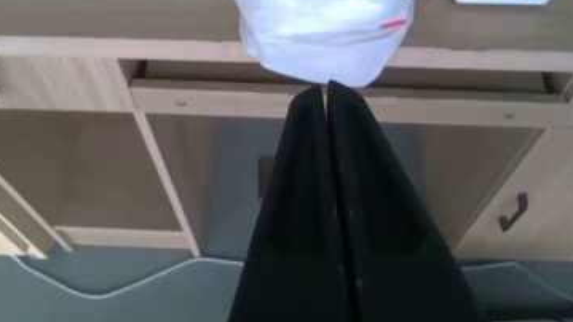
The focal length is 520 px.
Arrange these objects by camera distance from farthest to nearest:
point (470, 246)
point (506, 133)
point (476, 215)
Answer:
point (470, 246) > point (476, 215) > point (506, 133)

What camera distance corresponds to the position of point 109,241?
112.6 cm

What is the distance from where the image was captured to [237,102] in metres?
0.63

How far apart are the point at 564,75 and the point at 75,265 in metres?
0.99

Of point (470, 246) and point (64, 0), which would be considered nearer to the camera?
point (64, 0)

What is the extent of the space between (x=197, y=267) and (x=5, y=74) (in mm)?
663

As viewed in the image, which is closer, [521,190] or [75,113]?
[521,190]

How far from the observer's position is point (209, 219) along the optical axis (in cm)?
120.4

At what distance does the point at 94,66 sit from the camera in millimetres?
570

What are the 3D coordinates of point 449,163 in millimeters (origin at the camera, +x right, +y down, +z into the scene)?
(314, 4, 1048)

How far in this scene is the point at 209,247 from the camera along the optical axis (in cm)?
116.8

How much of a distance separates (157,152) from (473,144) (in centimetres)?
53.4

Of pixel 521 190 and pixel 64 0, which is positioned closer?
pixel 64 0

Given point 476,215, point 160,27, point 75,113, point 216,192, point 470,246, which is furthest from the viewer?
point 216,192

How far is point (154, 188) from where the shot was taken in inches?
43.01

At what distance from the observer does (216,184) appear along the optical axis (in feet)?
4.10

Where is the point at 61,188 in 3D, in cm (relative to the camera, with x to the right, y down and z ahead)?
(-45.5, 5.6, 106.3)

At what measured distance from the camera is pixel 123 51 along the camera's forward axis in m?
0.53

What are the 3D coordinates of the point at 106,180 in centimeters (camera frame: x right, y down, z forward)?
(-37.7, 4.2, 110.0)

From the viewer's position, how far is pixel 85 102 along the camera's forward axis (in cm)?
62.8

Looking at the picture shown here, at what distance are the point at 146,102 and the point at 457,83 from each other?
1.209 ft

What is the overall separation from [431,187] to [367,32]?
29.73 inches

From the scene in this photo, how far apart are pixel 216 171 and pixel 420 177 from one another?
0.48m
